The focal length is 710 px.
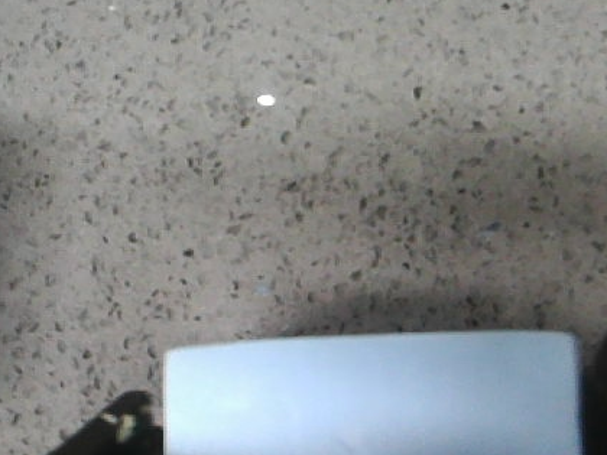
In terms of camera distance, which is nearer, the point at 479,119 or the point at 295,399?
the point at 295,399

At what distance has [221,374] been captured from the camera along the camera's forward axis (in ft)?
0.335

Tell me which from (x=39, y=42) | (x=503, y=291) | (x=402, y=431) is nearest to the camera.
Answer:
(x=402, y=431)

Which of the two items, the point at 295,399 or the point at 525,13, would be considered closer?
the point at 295,399

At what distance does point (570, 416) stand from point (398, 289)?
0.220ft

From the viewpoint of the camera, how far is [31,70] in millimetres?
182

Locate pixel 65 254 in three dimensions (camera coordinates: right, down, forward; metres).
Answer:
(-0.055, 0.007, 0.172)

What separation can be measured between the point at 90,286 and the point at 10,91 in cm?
5.3

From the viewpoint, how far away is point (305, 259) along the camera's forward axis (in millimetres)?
163

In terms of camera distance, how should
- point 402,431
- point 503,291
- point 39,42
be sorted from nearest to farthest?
point 402,431
point 503,291
point 39,42

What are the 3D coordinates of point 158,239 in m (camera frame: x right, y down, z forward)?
(-0.034, 0.003, 0.169)

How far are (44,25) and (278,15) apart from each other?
5.9 centimetres

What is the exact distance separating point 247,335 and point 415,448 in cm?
7.1

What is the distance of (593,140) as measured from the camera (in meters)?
0.160

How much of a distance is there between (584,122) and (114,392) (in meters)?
0.123

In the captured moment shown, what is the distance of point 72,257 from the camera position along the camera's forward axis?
0.562ft

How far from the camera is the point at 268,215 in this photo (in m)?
0.167

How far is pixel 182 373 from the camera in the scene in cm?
10.3

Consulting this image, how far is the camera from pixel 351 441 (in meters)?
0.098

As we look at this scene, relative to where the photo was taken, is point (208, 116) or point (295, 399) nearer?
point (295, 399)

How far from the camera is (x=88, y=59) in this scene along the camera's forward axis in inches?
7.10

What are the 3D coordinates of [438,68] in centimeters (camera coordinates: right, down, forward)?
(3.2, -3.8, 16.8)

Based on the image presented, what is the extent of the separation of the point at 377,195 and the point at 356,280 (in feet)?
0.067
